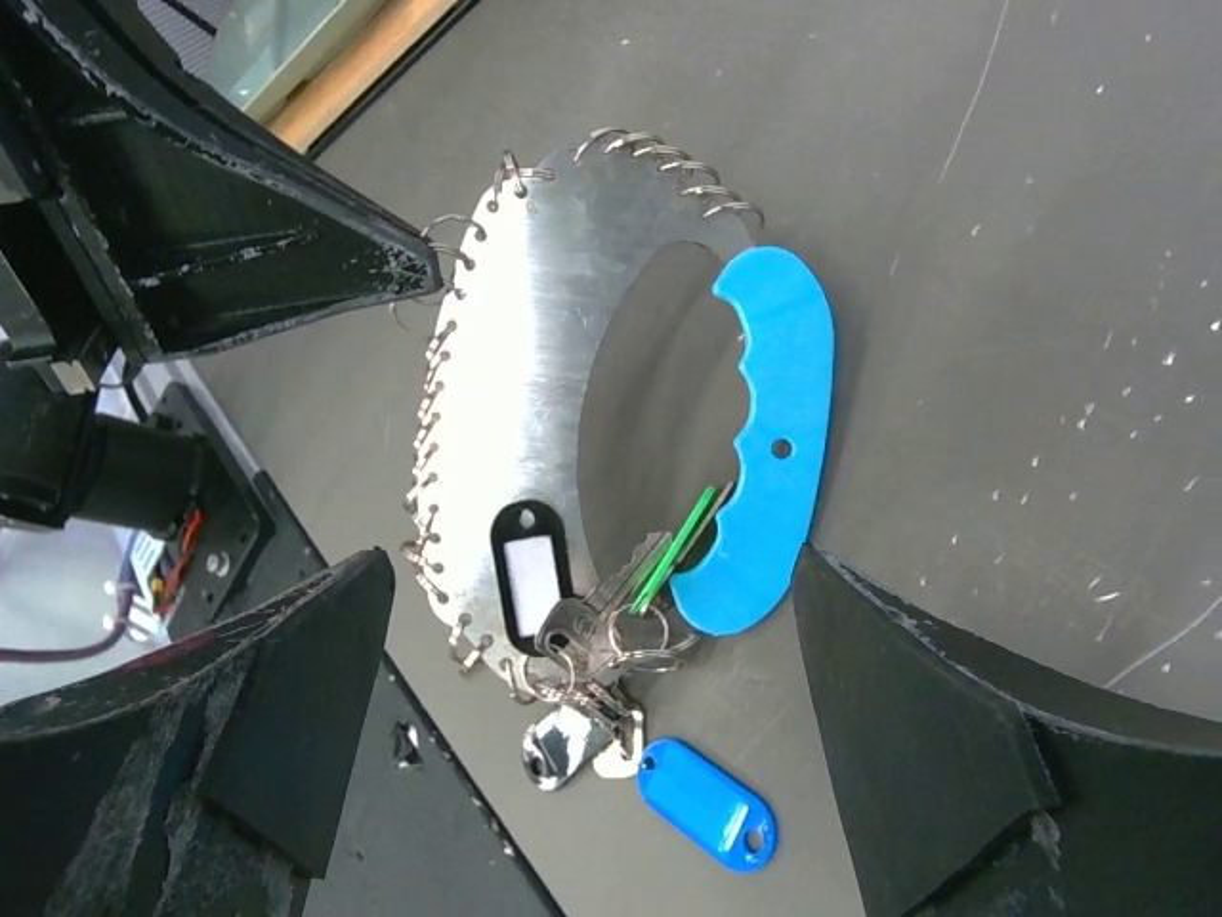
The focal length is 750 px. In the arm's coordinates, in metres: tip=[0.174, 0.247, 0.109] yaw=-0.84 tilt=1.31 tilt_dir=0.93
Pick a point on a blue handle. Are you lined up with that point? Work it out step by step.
Blue handle: at (774, 440)
Where the gripper would land if it went straight down: (791, 628)
Error right in the picture ≈ 0.007 m, after correcting for the viewing angle (in raw pixels, the point is left of the landing spot)
Error up in the picture ≈ 0.051 m
Picture right, in the arm's axes = (cos(yaw), sin(yaw)) = (cos(-0.84), sin(-0.84)) = (0.667, -0.745)
Picture up, in the arm's axes = (-sin(yaw), cos(yaw)) = (0.745, 0.667)
Move = error right × picture right + error up × picture up = 0.007 × (0.667, -0.745) + 0.051 × (0.745, 0.667) = (0.043, 0.029) m
Goal = tip + move = (0.174, 0.247) + (0.043, 0.029) = (0.217, 0.276) m
Distance to move = √(0.043² + 0.029²) = 0.052 m
Lined up (within 0.02 m)? 0.052 ≥ 0.02, so no
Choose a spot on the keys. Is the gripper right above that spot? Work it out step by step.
Keys: at (596, 650)
Where the gripper would land if it went straight down: (791, 628)
Error right in the picture ≈ -0.049 m
Error up in the picture ≈ -0.007 m
Picture right, in the arm's axes = (cos(yaw), sin(yaw)) = (cos(-0.84), sin(-0.84)) = (0.667, -0.745)
Picture up, in the arm's axes = (-sin(yaw), cos(yaw)) = (0.745, 0.667)
Move = error right × picture right + error up × picture up = -0.049 × (0.667, -0.745) + (-0.007) × (0.745, 0.667) = (-0.038, 0.032) m
Goal = tip + move = (0.174, 0.247) + (-0.038, 0.032) = (0.136, 0.279) m
Distance to move = √((-0.038)² + 0.032²) = 0.050 m
Lined up (within 0.02 m)? 0.050 ≥ 0.02, so no
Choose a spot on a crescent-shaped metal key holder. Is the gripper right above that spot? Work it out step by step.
Crescent-shaped metal key holder: at (533, 325)
Where the gripper would land if it went straight down: (791, 628)
Error right in the picture ≈ -0.046 m
Error up in the picture ≈ 0.086 m
Picture right, in the arm's axes = (cos(yaw), sin(yaw)) = (cos(-0.84), sin(-0.84)) = (0.667, -0.745)
Picture up, in the arm's axes = (-sin(yaw), cos(yaw)) = (0.745, 0.667)
Move = error right × picture right + error up × picture up = -0.046 × (0.667, -0.745) + 0.086 × (0.745, 0.667) = (0.033, 0.092) m
Goal = tip + move = (0.174, 0.247) + (0.033, 0.092) = (0.207, 0.339) m
Distance to move = √(0.033² + 0.092²) = 0.098 m
Lined up (within 0.02 m)? 0.098 ≥ 0.02, so no
